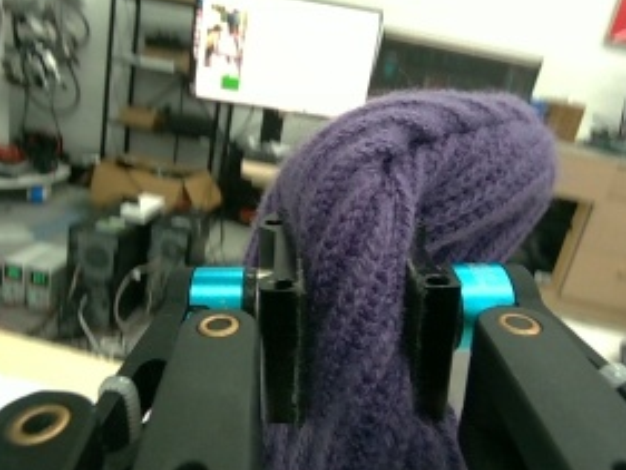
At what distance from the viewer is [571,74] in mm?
2804

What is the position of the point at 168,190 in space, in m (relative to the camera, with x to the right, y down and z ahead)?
(-0.758, -0.233, 2.483)

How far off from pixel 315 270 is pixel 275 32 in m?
1.646

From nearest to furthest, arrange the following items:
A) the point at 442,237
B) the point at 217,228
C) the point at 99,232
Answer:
1. the point at 442,237
2. the point at 99,232
3. the point at 217,228

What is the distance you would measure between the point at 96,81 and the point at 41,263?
190.9 cm

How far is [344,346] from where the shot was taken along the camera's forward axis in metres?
0.087

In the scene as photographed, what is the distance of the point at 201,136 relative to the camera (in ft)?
9.885

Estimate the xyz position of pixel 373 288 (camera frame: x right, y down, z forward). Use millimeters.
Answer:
(11, 10, 87)

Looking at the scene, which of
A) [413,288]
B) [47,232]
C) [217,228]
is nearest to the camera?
[413,288]

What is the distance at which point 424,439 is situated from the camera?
0.295 ft

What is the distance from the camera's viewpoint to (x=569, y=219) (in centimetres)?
253.1

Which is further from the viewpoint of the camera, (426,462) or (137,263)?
(137,263)

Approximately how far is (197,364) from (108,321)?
5.448 feet

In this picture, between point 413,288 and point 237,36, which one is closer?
point 413,288

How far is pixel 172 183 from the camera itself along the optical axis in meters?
2.493

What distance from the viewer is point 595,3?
2.704m

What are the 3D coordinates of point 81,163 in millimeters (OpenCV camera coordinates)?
(-1480, -455, 2994)

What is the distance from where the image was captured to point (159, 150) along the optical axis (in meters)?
3.221

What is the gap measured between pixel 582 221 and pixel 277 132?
1660 mm

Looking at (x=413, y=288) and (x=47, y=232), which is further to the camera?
(x=47, y=232)

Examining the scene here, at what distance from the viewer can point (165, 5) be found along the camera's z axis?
10.024 feet

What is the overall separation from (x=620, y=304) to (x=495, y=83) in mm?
1557

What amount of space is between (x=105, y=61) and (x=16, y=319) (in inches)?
72.97
